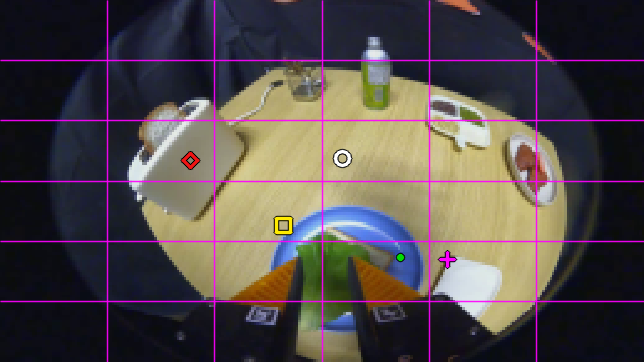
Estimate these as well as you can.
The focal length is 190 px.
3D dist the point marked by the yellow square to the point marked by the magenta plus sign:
0.266 m
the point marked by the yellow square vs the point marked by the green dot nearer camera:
the point marked by the green dot
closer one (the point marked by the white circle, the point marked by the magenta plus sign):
the point marked by the magenta plus sign
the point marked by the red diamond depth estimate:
0.272 m
